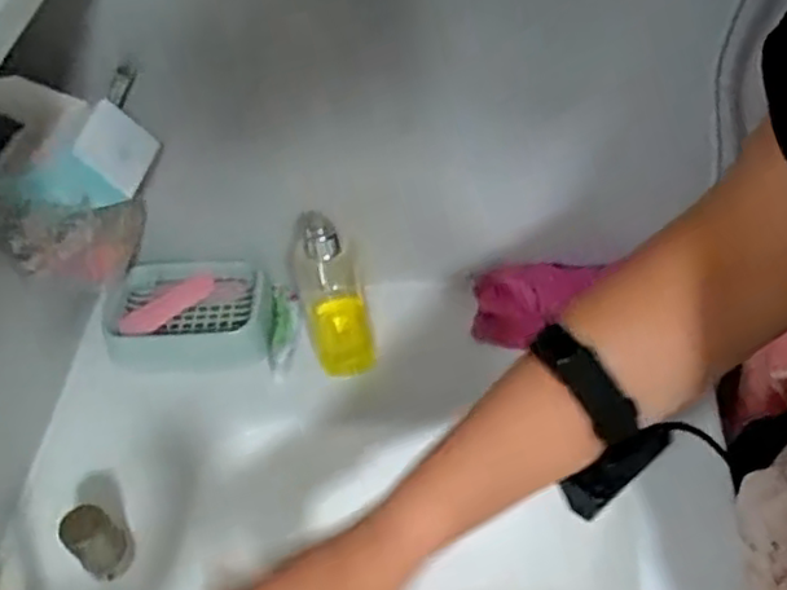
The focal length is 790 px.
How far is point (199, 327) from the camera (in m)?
0.628
